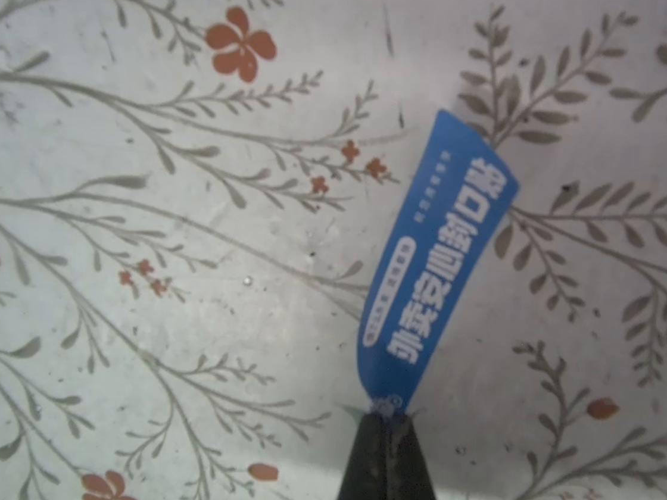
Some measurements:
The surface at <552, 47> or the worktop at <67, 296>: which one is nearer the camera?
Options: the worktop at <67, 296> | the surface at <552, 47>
the surface at <552, 47>
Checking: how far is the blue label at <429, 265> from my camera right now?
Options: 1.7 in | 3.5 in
3.5 in
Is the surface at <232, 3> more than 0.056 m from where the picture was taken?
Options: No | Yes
Yes
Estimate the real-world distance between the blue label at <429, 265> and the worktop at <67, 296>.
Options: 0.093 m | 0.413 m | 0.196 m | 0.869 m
0.093 m
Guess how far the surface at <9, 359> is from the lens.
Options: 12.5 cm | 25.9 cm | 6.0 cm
12.5 cm
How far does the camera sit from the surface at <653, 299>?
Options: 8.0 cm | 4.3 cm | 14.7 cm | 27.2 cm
8.0 cm
